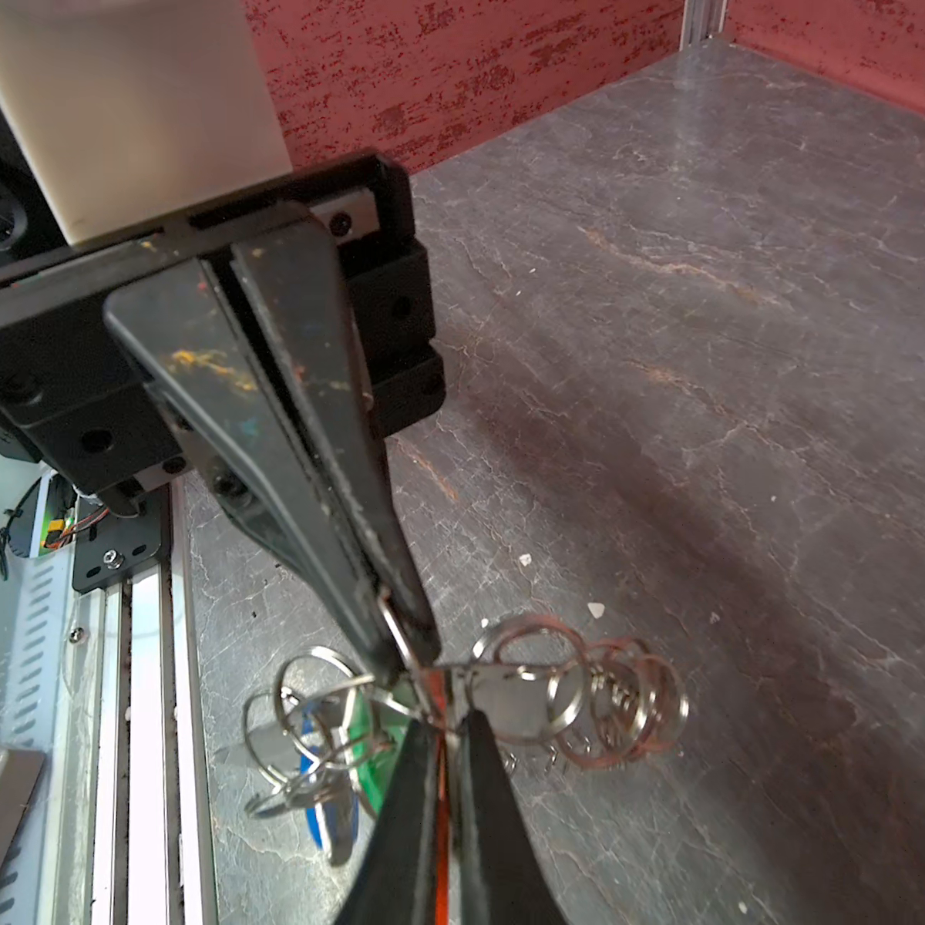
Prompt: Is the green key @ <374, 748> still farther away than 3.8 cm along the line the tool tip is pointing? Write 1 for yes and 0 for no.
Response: 1

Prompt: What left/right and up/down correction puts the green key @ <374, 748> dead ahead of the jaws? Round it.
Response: Left 2 cm; down 10 cm

